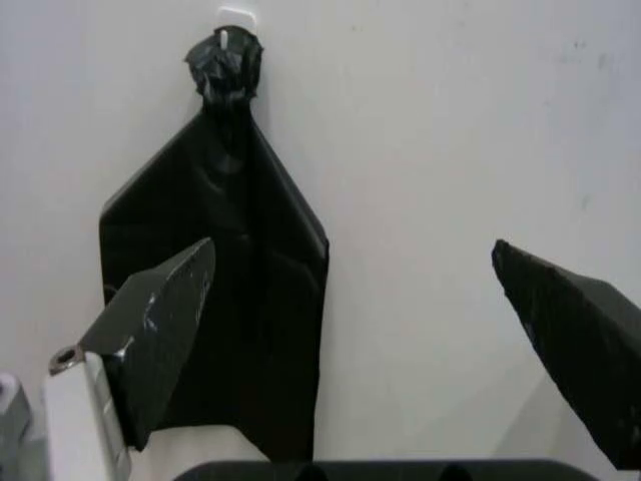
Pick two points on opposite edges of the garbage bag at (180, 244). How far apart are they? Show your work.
True size ≈ 28.2 cm
Edge pixels: (100, 244), (328, 244)
Apparent size = 328 - 100 = 228 px
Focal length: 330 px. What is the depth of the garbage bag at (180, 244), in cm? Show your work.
Depth = focal length * true size / apparent size = 330 * 28.2 / 228 = 40.8 cm
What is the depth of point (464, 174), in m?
0.394
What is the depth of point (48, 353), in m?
0.506
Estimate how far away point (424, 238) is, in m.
0.413
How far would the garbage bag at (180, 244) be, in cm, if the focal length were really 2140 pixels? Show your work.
Depth = focal length * true size / apparent size = 2140 * 28.2 / 228 = 264.7 cm
